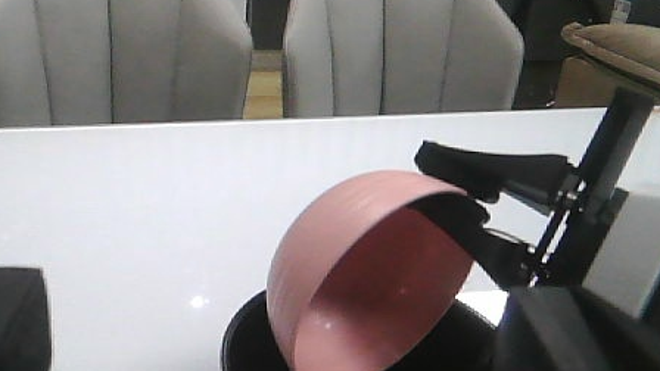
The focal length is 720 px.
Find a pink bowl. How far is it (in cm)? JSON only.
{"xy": [366, 274], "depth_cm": 42.9}
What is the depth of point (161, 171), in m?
0.81
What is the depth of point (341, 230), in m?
0.34
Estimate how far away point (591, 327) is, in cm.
9.3
